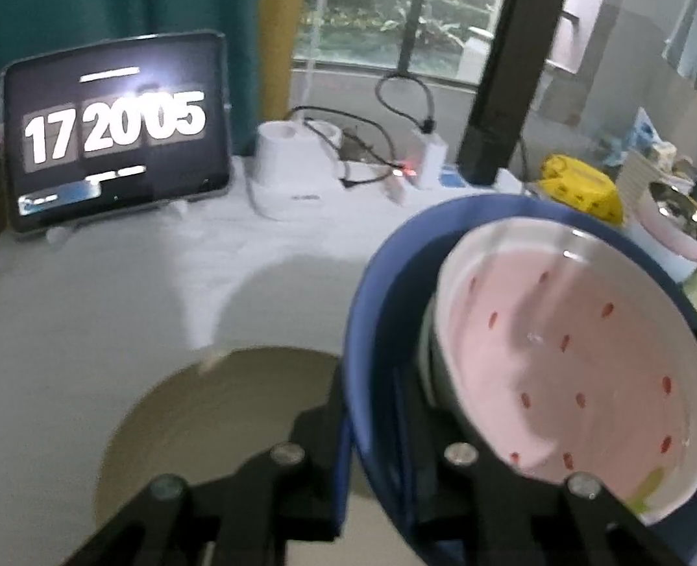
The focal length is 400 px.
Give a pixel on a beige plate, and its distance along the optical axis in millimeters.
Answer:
(221, 445), 211 millimeters

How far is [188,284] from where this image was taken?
0.309 meters

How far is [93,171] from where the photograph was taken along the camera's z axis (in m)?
0.317

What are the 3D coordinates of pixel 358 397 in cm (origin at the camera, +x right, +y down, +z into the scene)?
(0.2, 3.0, 10.0)

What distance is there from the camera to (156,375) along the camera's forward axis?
24.3cm

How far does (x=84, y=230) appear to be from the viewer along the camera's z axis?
0.330m

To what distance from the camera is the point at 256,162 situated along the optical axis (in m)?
0.404

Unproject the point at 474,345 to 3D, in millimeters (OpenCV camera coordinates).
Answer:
(52, 26, 158)

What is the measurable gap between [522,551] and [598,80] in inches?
34.65

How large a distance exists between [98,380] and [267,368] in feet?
0.414

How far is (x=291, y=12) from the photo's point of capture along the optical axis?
336 millimetres

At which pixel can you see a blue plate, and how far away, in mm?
(377, 315), 122 mm

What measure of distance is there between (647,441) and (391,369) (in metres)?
0.111

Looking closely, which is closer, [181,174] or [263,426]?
[263,426]

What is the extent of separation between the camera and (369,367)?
11.1 centimetres

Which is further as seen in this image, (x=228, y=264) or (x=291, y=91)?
(x=291, y=91)

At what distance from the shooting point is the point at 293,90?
1.414ft

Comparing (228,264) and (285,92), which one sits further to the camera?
(285,92)

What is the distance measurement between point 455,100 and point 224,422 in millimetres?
607
